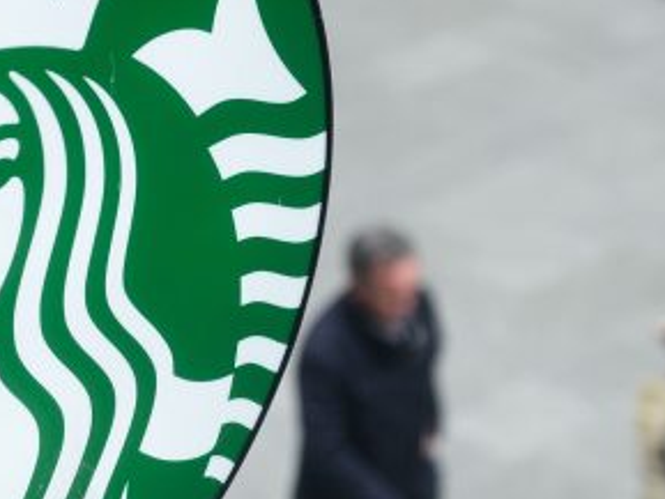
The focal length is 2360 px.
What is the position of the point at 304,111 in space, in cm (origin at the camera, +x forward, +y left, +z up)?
(274, 3, 16)

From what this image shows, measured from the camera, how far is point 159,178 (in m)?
2.62

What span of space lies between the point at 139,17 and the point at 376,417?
4.45 m

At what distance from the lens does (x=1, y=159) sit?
2.45 meters

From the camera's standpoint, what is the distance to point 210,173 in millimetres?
2663

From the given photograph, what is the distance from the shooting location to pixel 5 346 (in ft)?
8.43

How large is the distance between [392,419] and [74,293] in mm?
4334

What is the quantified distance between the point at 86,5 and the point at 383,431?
4571 mm

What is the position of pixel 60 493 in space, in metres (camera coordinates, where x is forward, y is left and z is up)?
(2.70, 0.31, -0.28)

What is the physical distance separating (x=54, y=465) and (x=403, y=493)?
14.6ft

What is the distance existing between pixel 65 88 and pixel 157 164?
19cm

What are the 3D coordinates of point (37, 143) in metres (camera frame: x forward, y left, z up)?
(2.46, 0.31, 0.11)

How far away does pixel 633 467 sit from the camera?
8.73 metres

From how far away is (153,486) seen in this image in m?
2.80

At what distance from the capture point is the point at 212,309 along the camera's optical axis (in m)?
2.75

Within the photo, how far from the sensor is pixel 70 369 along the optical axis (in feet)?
8.64

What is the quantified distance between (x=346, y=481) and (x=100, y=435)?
13.8 ft

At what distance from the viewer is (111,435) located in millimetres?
2716
